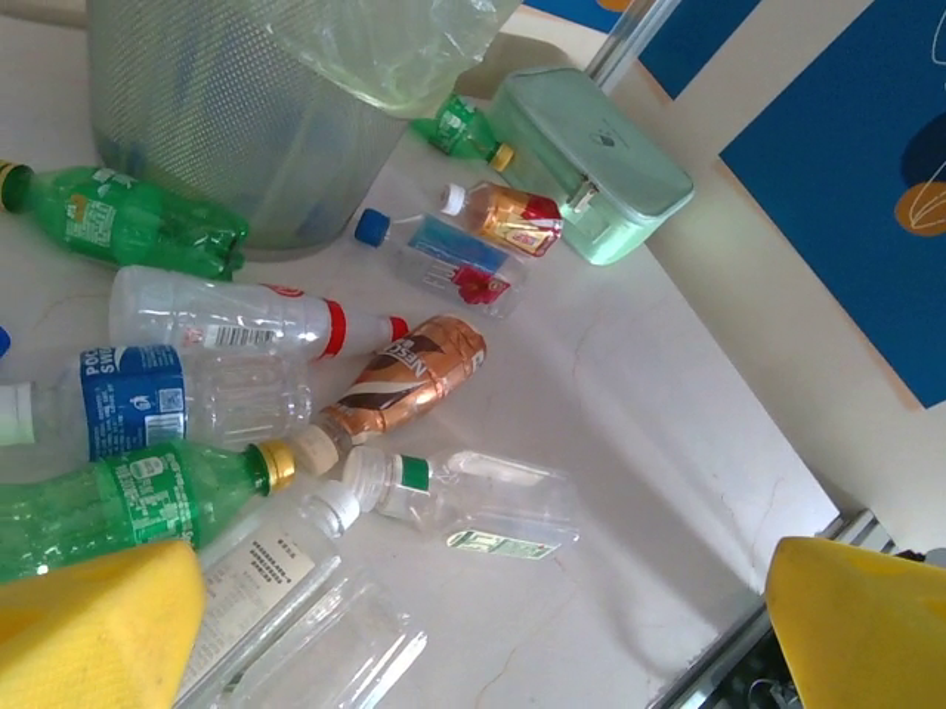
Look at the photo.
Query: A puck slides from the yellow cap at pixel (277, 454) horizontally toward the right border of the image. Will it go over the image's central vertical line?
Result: yes
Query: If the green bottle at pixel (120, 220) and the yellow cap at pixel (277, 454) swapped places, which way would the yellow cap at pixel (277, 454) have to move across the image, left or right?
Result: left
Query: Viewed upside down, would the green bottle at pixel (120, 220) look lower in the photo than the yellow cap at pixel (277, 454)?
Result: yes
